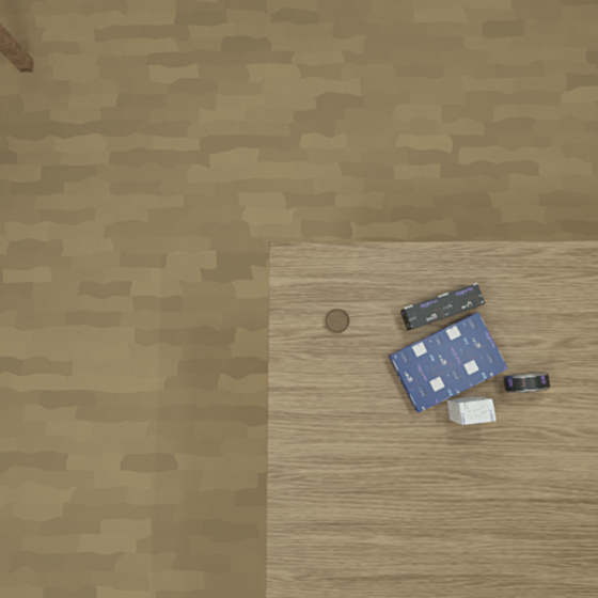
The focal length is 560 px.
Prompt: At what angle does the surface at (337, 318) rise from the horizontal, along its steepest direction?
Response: About 0 degrees

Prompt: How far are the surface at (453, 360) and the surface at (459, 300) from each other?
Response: About 4.8 inches

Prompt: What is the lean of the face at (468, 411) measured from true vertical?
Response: About 90 degrees

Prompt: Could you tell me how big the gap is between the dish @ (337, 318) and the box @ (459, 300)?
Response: About 4.3 inches

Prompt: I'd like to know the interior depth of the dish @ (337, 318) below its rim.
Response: About 0.3 inches

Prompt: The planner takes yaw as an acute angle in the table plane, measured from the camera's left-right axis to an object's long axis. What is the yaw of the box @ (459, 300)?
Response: About 19 degrees

